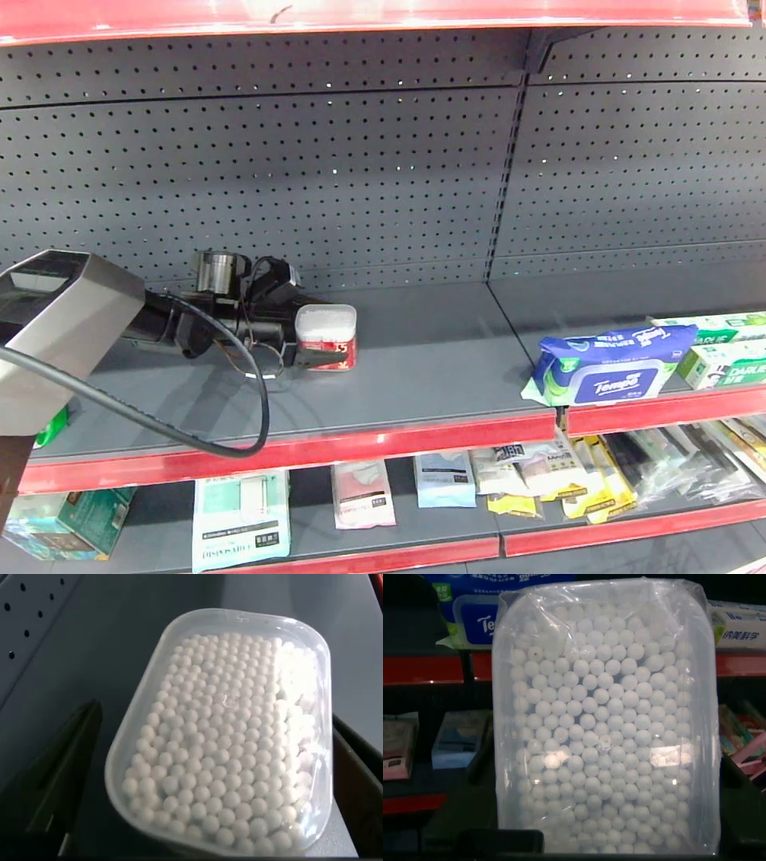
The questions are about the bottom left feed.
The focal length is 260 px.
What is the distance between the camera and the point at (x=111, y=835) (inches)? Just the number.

5

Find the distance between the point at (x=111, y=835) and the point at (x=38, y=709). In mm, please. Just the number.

110

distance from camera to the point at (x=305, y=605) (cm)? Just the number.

22

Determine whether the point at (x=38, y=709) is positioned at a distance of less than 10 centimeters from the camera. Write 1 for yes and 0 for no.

0

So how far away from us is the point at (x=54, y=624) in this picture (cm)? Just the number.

25

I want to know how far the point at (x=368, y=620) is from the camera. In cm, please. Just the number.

20

